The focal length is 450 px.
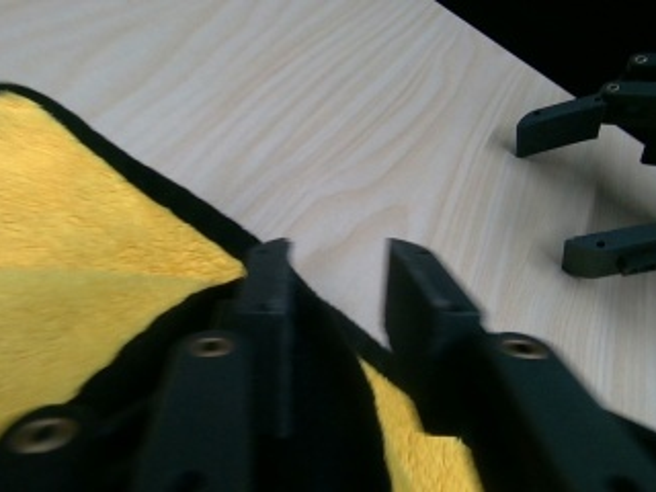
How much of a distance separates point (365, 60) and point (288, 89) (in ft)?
0.21

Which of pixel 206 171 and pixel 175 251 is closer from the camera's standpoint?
pixel 175 251

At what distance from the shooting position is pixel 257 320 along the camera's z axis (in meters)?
0.07

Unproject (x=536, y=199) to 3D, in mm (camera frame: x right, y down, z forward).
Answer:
(104, -23, 231)

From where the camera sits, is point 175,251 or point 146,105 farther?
point 146,105

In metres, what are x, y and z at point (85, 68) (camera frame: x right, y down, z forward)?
(-0.090, -0.066, 0.159)

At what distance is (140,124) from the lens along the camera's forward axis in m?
0.15

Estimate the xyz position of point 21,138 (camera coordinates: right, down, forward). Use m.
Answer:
(-0.092, -0.032, 0.127)

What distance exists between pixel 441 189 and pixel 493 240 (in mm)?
32

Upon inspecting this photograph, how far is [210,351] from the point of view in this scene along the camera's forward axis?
6.5 centimetres

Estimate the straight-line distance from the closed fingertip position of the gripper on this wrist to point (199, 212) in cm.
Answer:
5.2

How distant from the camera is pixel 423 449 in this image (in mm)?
129

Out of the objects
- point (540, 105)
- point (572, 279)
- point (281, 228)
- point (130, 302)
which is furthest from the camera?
point (540, 105)

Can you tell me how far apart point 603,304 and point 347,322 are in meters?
0.13

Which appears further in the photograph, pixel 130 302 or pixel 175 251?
pixel 175 251

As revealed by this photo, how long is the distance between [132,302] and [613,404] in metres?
0.17

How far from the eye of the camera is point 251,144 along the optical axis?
0.563ft

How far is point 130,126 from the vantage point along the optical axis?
15.3 cm

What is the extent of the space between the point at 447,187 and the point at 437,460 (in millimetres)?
120

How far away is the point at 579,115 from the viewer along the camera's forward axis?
227 mm

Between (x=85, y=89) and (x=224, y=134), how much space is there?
0.05 metres

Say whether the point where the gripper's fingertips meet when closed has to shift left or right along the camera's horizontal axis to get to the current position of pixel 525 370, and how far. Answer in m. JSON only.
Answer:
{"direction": "right", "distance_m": 0.025}

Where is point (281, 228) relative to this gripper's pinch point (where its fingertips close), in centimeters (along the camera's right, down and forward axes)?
(-1.8, -1.4, 4.1)

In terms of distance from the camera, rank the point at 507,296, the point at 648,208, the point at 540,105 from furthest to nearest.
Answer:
the point at 540,105, the point at 648,208, the point at 507,296

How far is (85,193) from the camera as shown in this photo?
127 millimetres

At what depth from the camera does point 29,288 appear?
9.9 centimetres

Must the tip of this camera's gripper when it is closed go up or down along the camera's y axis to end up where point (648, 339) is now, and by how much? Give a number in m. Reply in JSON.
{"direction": "down", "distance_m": 0.033}
